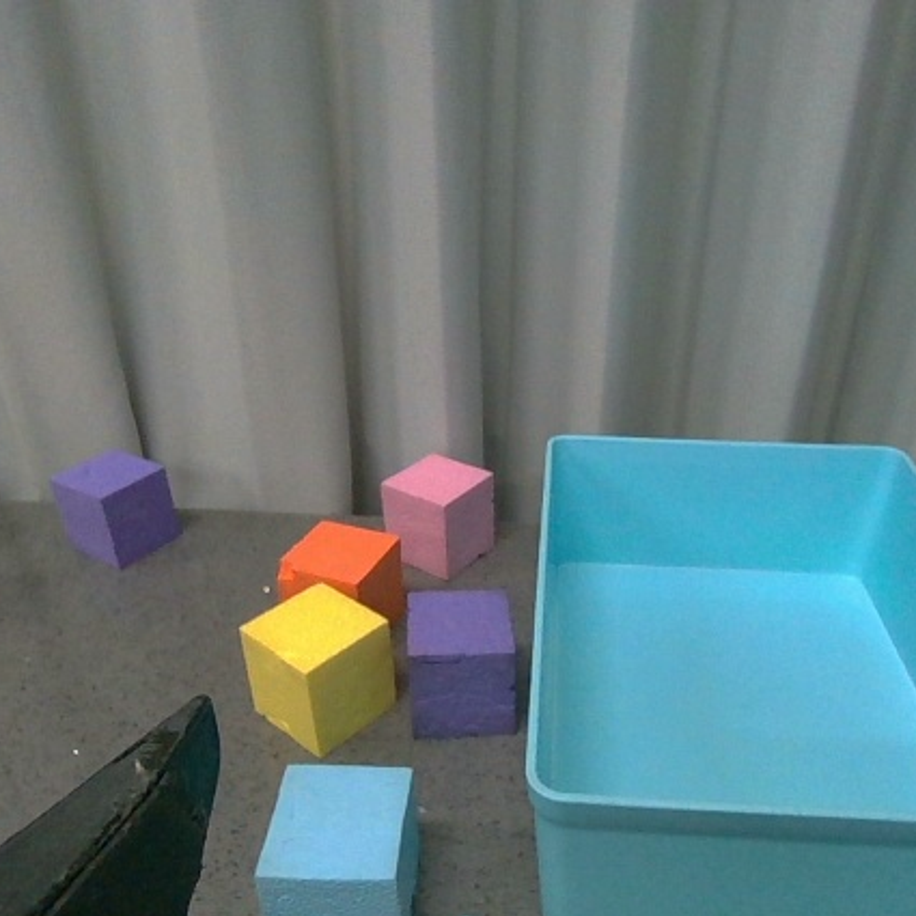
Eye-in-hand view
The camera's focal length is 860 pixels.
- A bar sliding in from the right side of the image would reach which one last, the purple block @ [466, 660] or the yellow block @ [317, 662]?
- the yellow block
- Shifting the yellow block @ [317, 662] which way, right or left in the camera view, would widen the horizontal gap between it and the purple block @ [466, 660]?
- left
